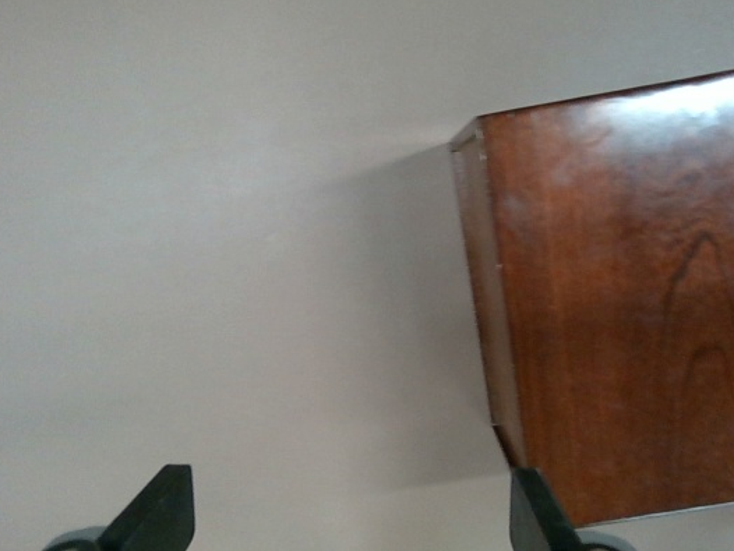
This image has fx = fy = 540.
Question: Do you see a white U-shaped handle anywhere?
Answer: Nope.

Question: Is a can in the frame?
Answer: Nope.

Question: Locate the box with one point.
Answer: (660, 288)

